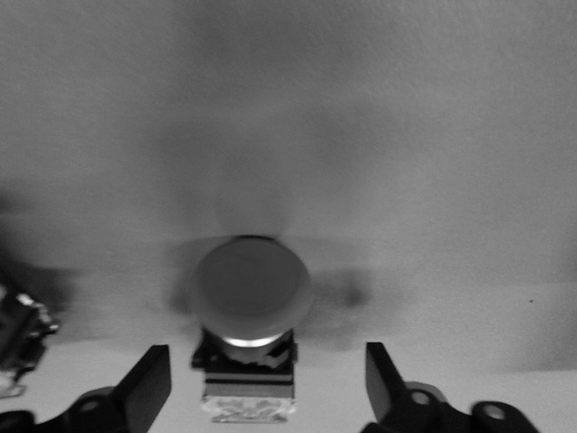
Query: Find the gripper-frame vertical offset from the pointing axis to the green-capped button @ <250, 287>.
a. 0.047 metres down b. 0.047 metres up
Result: b.
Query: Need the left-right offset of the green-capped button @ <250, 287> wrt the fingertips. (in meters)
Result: 0.002 metres to the left
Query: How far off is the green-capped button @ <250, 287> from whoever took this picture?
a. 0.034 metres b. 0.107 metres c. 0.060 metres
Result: b.
